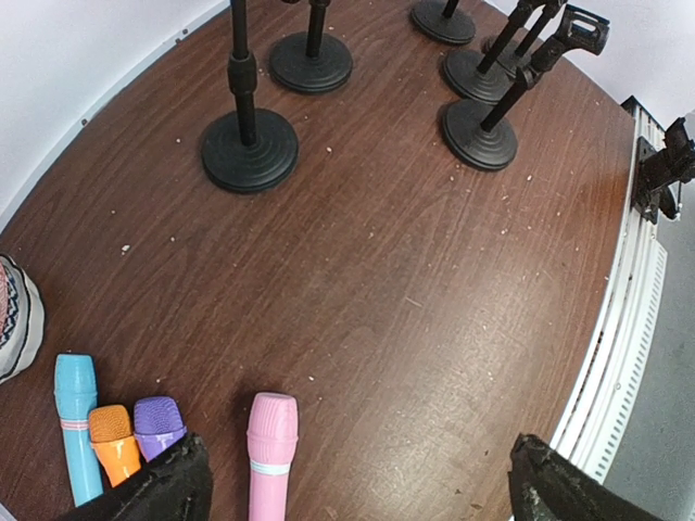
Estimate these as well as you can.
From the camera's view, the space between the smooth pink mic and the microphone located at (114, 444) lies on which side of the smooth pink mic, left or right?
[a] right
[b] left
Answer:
[b]
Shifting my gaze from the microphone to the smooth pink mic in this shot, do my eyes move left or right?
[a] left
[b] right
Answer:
[b]
